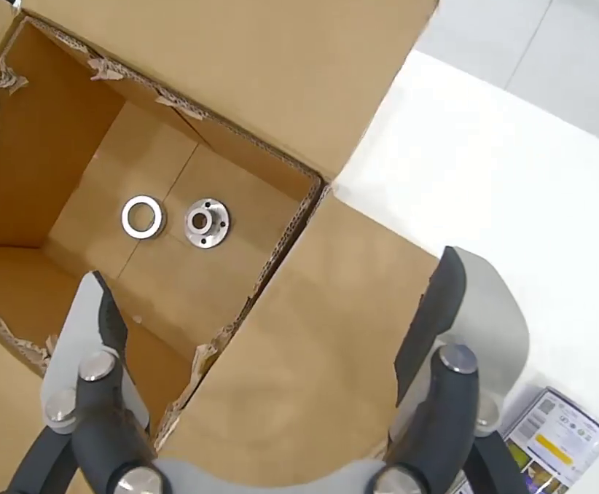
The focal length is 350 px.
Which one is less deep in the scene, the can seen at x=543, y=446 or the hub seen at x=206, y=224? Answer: The can
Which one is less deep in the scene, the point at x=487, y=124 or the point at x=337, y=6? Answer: The point at x=337, y=6
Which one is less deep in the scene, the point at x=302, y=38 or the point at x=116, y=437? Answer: The point at x=116, y=437
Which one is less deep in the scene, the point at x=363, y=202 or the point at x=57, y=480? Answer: The point at x=57, y=480
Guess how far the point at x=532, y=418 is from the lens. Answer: 32 centimetres
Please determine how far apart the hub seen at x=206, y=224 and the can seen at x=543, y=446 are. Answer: 38 centimetres
